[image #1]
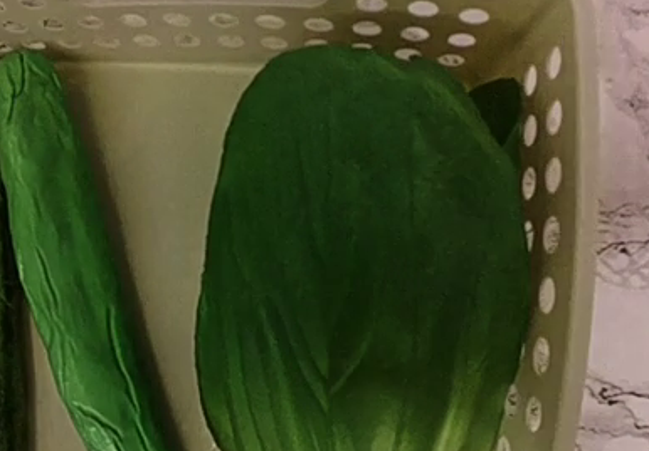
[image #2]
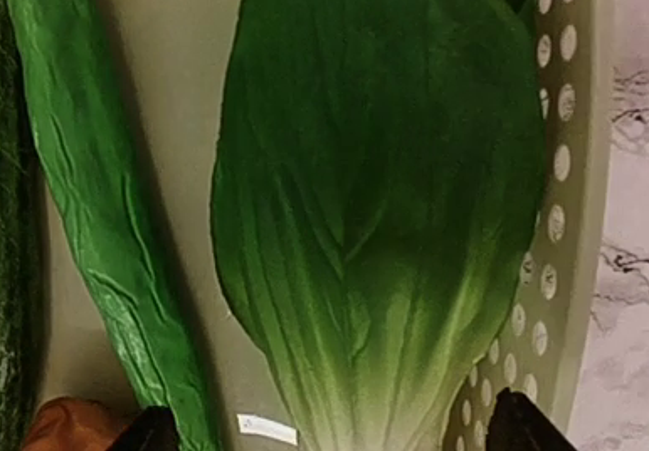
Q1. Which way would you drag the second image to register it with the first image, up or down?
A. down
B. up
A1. A.

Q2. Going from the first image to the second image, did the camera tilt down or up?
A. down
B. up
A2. A.

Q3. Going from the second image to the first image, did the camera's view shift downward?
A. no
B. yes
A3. A.

